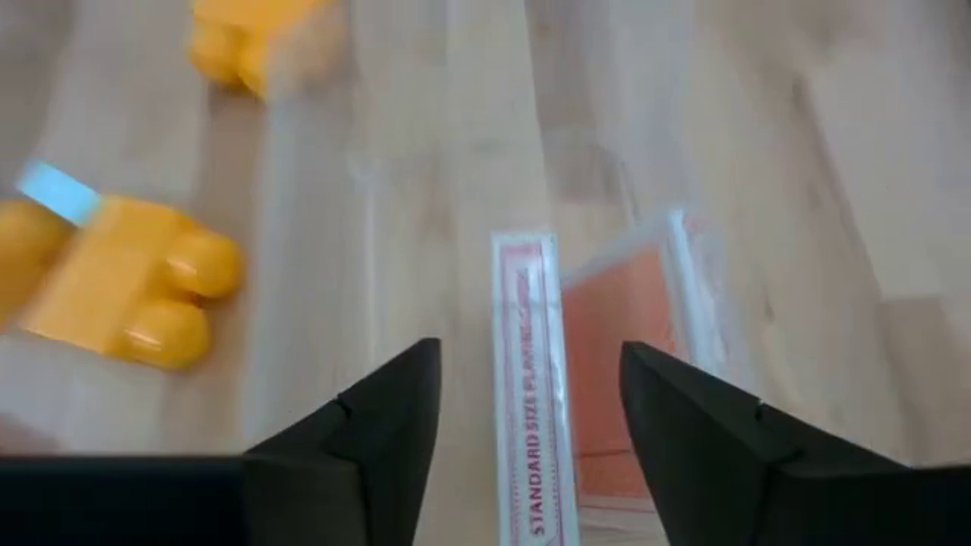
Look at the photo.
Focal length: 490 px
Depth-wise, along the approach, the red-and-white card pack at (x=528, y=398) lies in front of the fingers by 1.4 centimeters.
